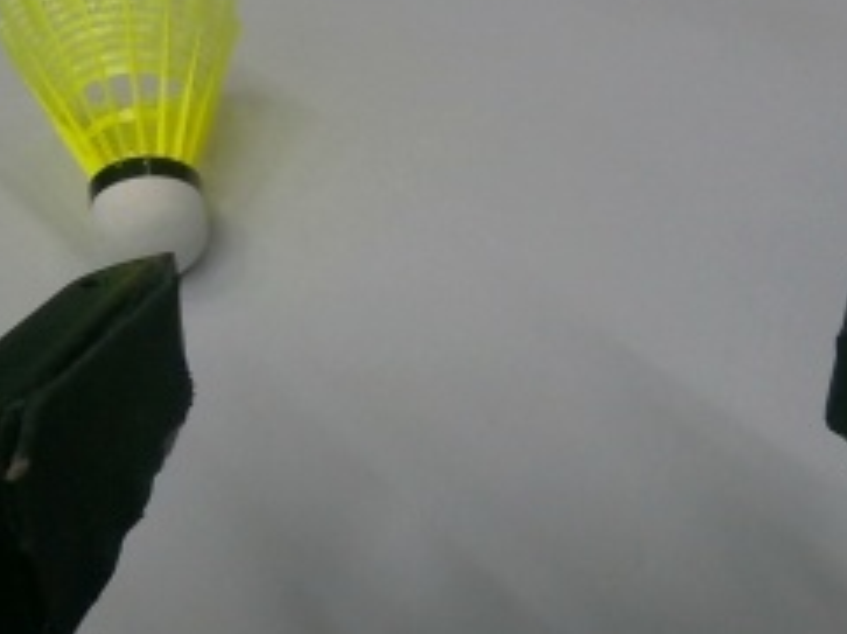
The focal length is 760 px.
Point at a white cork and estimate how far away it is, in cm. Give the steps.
Position in the image: (155, 215)
Edge pixels: (96, 224), (208, 224)
Span in pixels = 208 - 96 = 112 px
Physical span ~ 2.5 cm
Distance = focal length * physical span / span in pixels = 760 * 2.5 / 112 = 17.0 cm
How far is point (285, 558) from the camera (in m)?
0.145
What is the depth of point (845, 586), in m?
0.141
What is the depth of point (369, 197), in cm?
21.2
